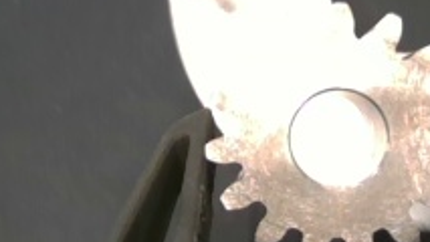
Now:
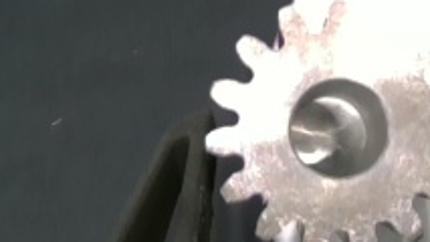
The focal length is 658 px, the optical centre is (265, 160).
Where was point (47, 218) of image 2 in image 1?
[11, 78]
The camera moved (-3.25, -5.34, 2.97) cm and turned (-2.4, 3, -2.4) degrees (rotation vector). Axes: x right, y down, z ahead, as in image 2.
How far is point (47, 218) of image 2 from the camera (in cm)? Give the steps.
Same point in image 1: (11, 78)
Lens distortion: small
Without the rotation = (11, 78) rotated by (2.4, -3, 2.4) degrees = (-27, 36)
Shift in y = 36 - 218 = -182 px
Pixels from centre = 36 - 160 = -124 px
Depth = (focal length × move down - pixels from centre × move ahead) / shift = (658 × (-5.34) - (-124) × 2.97) / (-182) = (-3513.72 - (-368.28)) / (-182) = -3145.44 / (-182) = 17.3 cm
